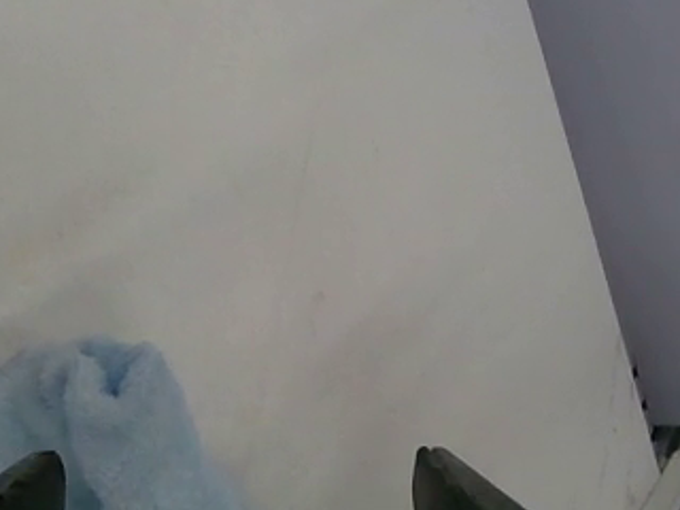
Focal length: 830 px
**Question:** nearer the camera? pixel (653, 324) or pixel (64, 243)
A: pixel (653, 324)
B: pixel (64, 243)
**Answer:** B

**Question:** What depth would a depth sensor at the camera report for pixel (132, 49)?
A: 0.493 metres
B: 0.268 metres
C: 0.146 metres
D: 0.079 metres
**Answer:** B

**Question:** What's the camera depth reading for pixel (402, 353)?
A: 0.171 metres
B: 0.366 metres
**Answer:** B

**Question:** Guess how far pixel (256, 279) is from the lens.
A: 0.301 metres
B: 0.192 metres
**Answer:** A

